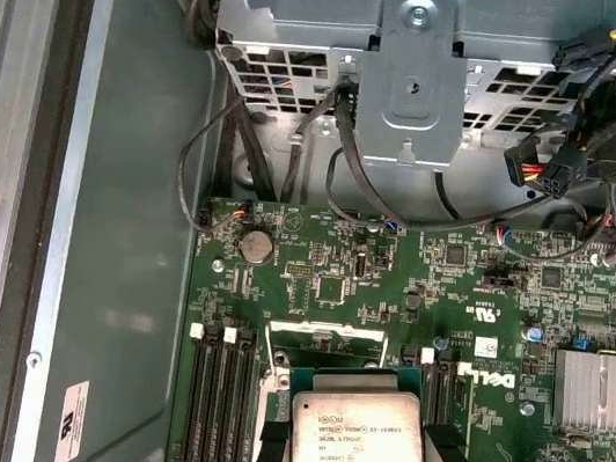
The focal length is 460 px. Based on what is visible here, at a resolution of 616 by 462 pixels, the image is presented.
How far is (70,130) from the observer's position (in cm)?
15.0

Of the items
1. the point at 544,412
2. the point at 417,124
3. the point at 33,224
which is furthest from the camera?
the point at 544,412

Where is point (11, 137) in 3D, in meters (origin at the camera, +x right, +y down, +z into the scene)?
(-0.218, -0.069, 0.335)

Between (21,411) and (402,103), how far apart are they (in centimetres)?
18.9

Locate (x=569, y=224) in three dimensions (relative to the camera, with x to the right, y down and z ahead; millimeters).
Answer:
(168, -4, 291)

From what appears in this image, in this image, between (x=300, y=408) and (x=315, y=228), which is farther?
(x=315, y=228)

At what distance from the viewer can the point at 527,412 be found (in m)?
0.264

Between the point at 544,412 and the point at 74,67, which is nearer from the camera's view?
the point at 74,67

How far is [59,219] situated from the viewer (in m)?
0.146

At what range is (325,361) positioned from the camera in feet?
0.911

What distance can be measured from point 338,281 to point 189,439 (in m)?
0.132

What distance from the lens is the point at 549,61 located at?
211 millimetres

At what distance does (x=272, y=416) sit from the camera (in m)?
0.274

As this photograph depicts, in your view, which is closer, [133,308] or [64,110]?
[64,110]

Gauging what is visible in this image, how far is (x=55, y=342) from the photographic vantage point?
0.468 feet

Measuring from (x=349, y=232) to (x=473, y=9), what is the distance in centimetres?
13.8

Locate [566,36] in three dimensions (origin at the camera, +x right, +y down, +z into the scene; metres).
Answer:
(0.119, -0.090, 0.210)

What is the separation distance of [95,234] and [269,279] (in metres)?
0.126

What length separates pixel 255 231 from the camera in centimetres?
28.7

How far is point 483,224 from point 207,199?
0.569 feet

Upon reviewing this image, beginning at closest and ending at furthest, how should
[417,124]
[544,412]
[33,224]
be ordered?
[33,224]
[417,124]
[544,412]

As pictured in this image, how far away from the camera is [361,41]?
0.720ft

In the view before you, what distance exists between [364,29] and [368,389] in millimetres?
164
